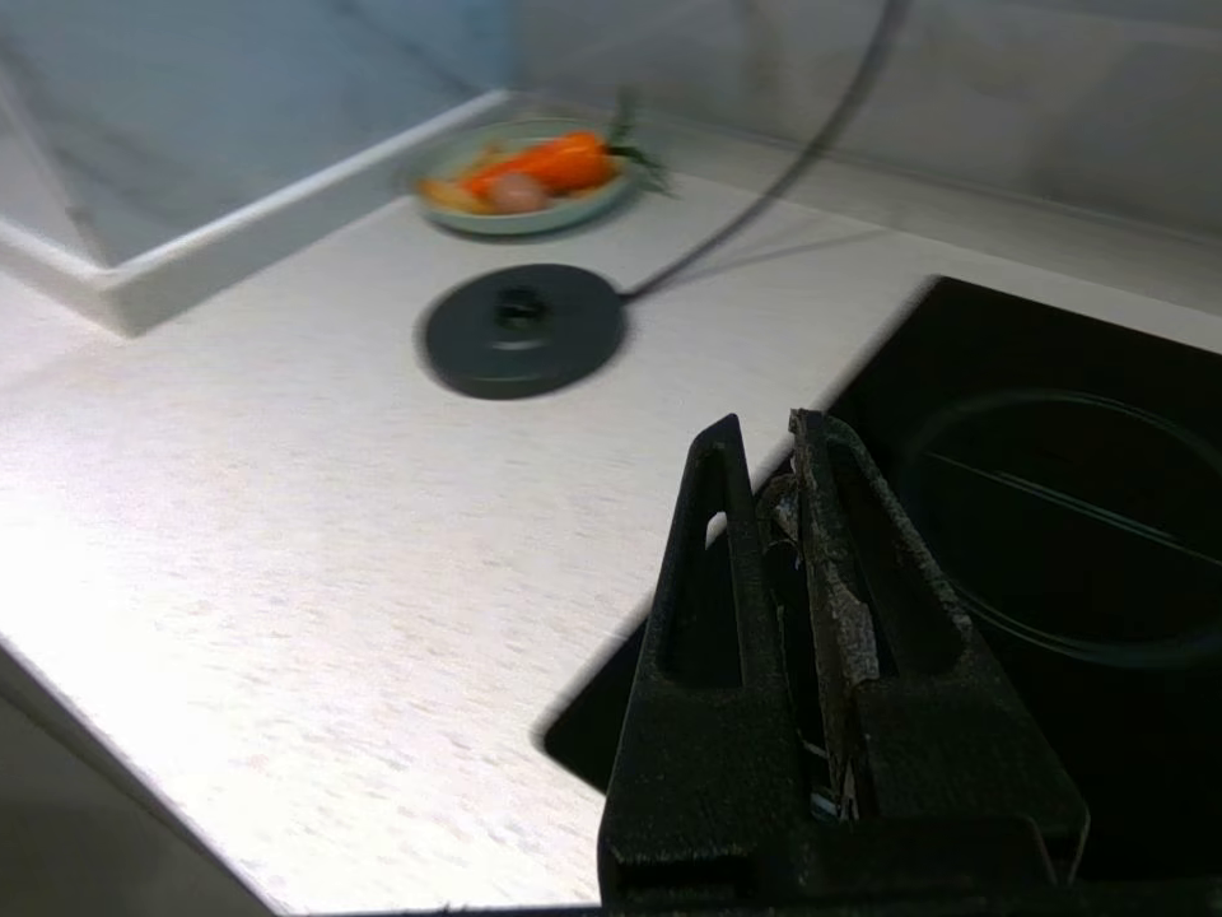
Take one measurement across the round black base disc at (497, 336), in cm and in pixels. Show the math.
Physical size ≈ 13.4 cm
Endpoints: (423, 351), (623, 311)
Apparent size = √((623 − 423)² + (351 − 311)²) = 204 px
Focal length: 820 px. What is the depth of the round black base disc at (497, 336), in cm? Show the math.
Distance = focal length × physical size ÷ apparent size = 820 × 13.4 ÷ 204 = 53.9 cm
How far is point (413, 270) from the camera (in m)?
0.641
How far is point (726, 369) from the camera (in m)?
0.533
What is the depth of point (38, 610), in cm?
41.2
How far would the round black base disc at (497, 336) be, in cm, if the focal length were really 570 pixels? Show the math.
Distance = focal length × physical size ÷ apparent size = 570 × 13.4 ÷ 204 = 37.4 cm
